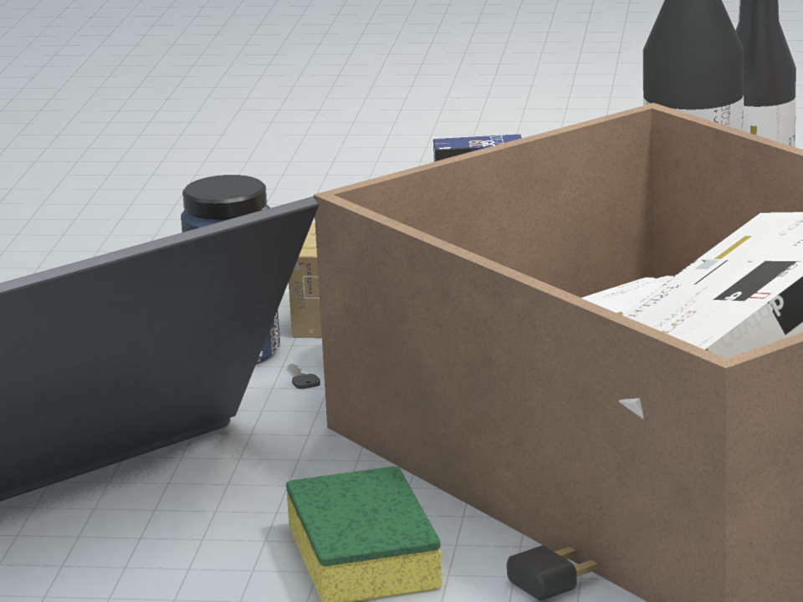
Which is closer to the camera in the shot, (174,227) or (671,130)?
(671,130)

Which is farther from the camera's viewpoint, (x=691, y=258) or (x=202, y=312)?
(x=691, y=258)

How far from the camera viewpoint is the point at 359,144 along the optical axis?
2320 mm

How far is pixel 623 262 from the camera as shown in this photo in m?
1.831

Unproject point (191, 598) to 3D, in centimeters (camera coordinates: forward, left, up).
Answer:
(149.4, 12.6, -17.8)

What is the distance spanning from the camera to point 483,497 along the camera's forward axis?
1.580 m

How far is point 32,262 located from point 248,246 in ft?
1.763

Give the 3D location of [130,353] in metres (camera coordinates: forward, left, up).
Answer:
(1.582, 0.172, -0.033)

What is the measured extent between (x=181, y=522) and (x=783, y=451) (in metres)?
0.407

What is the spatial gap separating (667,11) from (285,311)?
14.64 inches

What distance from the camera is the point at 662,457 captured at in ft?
4.651

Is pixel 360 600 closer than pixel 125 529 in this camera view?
Yes

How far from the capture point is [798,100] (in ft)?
7.830

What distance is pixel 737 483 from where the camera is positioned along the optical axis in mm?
1383

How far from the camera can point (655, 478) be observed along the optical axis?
142.8cm

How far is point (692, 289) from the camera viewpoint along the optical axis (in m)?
1.550

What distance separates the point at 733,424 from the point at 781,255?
0.185 m
